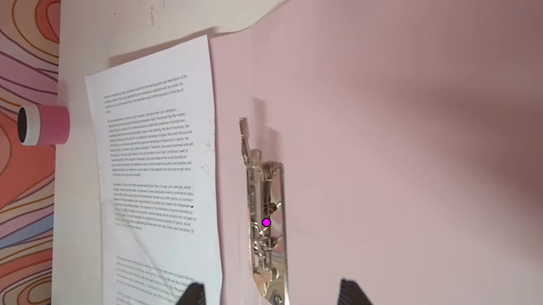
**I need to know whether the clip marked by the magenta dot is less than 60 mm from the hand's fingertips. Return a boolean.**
false

